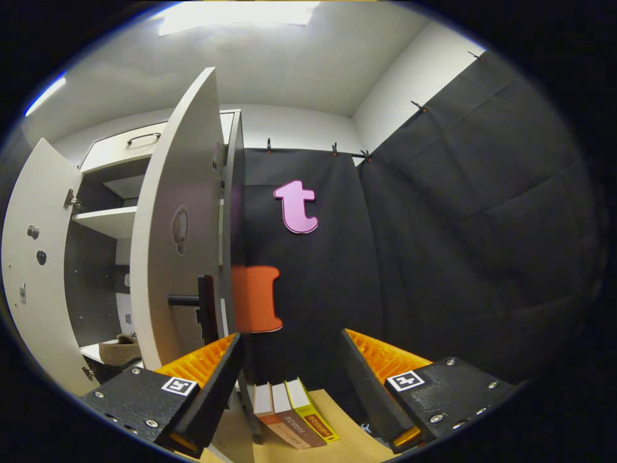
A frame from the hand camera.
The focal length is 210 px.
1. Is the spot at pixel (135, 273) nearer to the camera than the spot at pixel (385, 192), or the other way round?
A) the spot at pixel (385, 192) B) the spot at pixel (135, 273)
B
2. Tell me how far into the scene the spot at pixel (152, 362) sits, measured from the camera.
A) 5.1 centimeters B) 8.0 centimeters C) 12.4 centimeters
B
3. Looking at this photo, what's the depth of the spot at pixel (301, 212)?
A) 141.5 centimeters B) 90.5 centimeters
B
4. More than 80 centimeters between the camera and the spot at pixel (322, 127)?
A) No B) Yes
B
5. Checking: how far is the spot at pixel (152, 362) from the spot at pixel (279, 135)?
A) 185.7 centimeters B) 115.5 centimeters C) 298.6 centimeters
A
